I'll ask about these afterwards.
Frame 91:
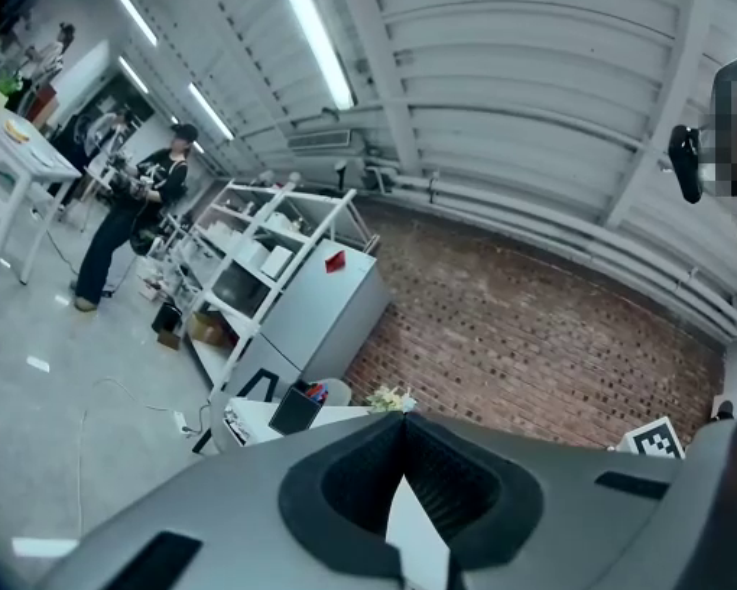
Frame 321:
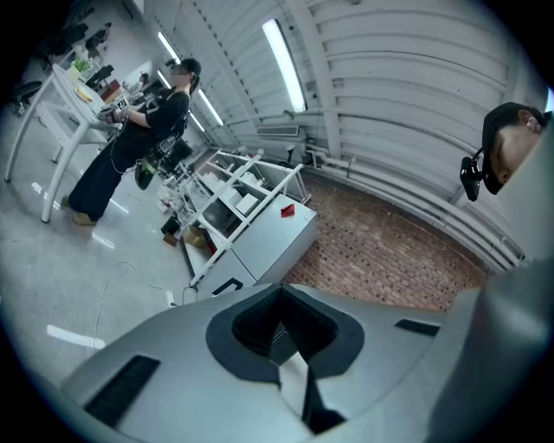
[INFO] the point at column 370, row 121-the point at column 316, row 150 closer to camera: The point at column 370, row 121
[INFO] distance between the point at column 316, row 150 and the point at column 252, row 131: 2.25 m
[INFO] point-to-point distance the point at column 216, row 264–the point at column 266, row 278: 0.59 m
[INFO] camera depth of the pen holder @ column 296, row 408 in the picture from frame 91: 0.48 m
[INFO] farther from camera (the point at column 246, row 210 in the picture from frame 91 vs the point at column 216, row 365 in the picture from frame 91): The point at column 246, row 210 in the picture from frame 91
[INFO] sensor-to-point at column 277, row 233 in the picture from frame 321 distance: 1.28 m
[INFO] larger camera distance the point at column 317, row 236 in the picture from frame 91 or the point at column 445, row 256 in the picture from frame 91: The point at column 445, row 256 in the picture from frame 91
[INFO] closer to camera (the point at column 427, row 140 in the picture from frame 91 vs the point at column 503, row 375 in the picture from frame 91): The point at column 503, row 375 in the picture from frame 91
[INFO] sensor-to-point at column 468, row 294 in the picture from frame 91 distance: 1.73 m
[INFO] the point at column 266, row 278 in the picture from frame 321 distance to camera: 1.20 m
